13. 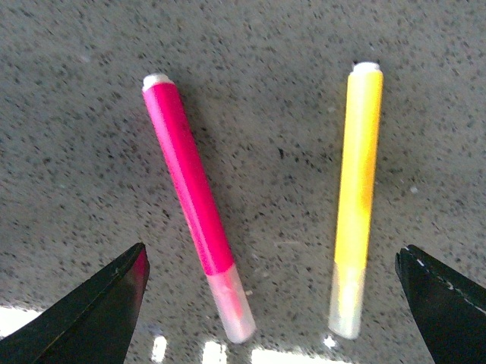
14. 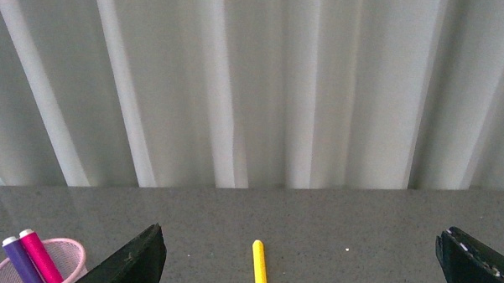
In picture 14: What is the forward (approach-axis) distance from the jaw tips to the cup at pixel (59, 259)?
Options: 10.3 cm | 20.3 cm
20.3 cm
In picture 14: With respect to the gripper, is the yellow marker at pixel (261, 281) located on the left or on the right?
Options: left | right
left
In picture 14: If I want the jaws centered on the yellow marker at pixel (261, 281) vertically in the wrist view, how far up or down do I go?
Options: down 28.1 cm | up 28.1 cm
down 28.1 cm
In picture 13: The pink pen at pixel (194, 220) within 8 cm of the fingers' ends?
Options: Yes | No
Yes
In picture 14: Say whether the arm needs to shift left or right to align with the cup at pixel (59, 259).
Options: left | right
left
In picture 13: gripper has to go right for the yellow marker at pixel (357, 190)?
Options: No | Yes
Yes
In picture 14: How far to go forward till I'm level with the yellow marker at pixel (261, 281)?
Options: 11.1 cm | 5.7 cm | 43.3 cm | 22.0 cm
22.0 cm
